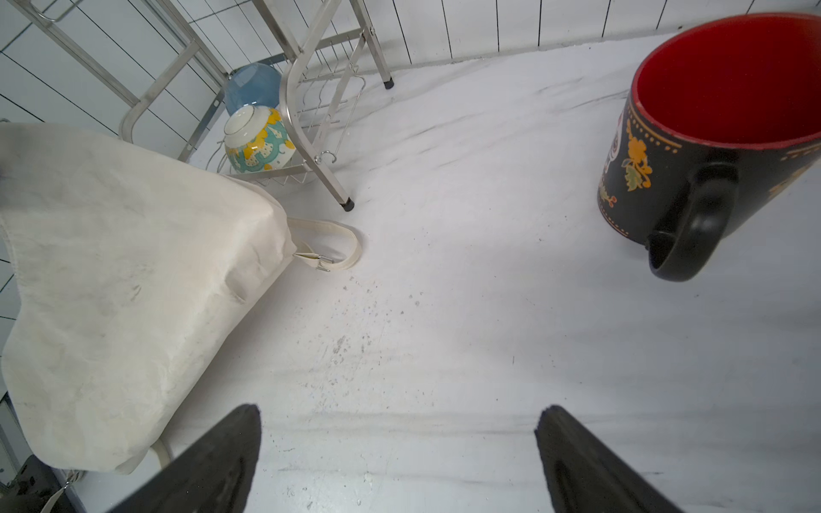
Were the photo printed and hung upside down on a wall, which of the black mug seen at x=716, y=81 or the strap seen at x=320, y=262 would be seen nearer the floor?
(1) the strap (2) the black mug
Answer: 2
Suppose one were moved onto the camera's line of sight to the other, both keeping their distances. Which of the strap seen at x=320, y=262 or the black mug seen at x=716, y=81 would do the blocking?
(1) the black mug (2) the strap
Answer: 1
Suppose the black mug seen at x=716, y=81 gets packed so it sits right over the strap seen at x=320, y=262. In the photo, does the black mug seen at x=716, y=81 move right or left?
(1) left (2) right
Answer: 1
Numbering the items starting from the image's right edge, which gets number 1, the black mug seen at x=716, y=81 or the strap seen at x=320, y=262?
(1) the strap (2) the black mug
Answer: 2
